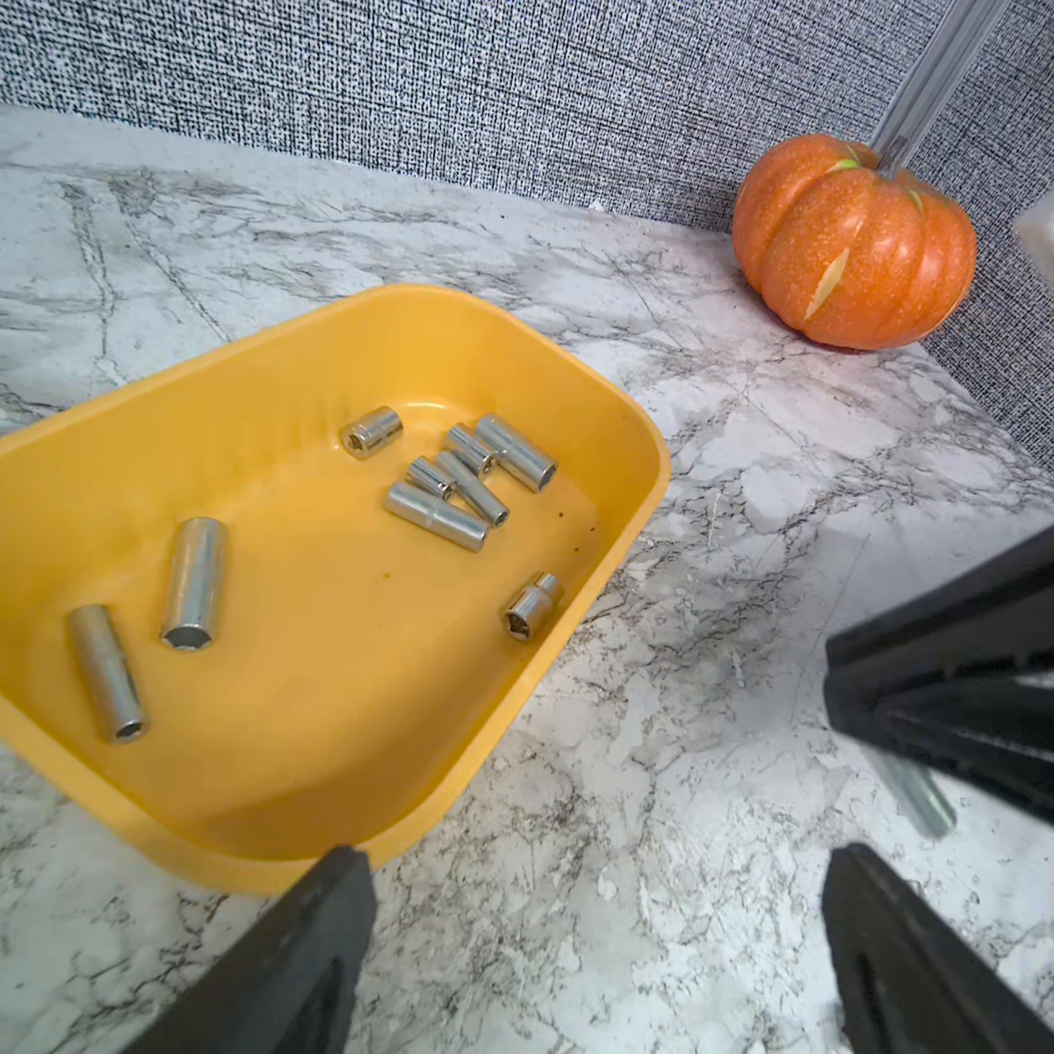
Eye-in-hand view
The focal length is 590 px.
Prompt: How far is the orange pumpkin from me, looking through this camera? Tell me briefly.
Response: Approximately 46.4 centimetres.

Prompt: Estimate the actual length of the orange pumpkin. Tell me briefly.
Response: 20.1 centimetres end to end.

Prompt: How far is the orange pumpkin near (854, 247) located from the small socket near (526, 617)? Tell me briefly.
Response: About 40.2 centimetres.

